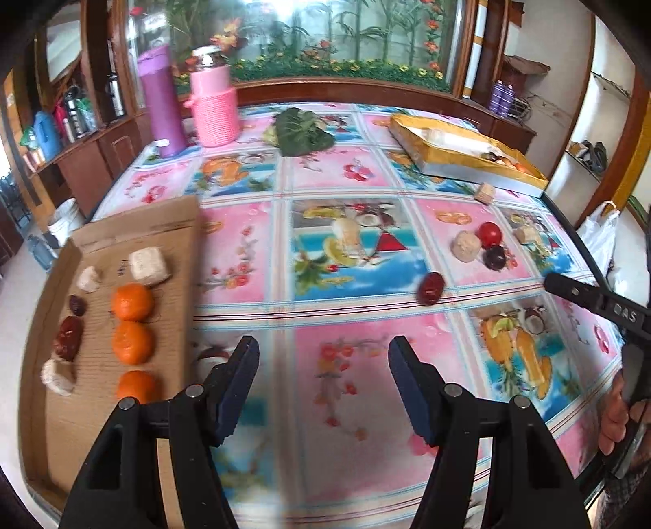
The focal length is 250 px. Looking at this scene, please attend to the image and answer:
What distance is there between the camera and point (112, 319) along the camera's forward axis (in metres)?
0.164

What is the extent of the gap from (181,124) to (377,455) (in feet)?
1.734

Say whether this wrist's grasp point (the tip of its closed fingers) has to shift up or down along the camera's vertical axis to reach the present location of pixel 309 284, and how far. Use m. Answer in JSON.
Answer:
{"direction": "up", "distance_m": 0.026}

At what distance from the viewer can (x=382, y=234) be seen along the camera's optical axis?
24.1cm

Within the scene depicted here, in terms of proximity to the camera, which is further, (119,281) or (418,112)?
(418,112)

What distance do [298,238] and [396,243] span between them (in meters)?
0.096

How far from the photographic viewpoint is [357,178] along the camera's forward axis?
0.989ft

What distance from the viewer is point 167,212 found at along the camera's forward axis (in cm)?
21.7

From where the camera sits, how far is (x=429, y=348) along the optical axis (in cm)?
17.0

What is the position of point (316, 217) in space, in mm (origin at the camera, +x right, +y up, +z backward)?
(-8, 58, -253)

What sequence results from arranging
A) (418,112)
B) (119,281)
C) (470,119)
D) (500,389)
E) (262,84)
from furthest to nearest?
(470,119)
(262,84)
(418,112)
(119,281)
(500,389)

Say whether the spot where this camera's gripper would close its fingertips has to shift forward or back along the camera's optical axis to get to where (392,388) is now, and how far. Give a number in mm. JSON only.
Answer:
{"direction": "forward", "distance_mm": 22}

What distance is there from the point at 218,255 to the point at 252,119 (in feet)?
1.228

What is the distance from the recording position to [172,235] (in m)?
0.229

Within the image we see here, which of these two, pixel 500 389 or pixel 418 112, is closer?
pixel 500 389

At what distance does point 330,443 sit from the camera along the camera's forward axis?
0.425ft

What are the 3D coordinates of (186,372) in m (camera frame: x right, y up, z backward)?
(-0.087, -0.062, -0.131)

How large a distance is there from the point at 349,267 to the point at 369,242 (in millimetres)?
38

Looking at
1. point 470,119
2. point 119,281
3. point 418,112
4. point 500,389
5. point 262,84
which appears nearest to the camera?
point 500,389

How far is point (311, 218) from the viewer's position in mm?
251

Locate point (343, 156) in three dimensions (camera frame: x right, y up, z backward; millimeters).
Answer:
(29, 176, -343)

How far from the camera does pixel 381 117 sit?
17.63 inches

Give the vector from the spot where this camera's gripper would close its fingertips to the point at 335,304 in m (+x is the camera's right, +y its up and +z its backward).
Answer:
(0.009, 0.011, -0.062)

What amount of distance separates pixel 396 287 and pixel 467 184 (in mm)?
251

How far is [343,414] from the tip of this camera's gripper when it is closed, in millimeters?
57

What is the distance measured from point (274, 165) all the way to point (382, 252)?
0.203 m

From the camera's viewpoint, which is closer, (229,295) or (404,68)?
(229,295)
